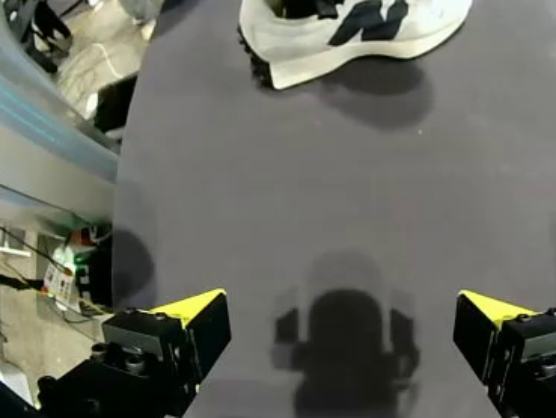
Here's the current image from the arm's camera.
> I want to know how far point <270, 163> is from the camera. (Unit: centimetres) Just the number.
32.8
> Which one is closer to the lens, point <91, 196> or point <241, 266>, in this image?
point <241, 266>
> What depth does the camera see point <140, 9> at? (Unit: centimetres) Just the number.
135.7
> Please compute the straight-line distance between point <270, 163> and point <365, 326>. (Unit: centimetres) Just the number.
18.7
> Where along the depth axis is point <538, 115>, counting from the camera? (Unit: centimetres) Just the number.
26.8
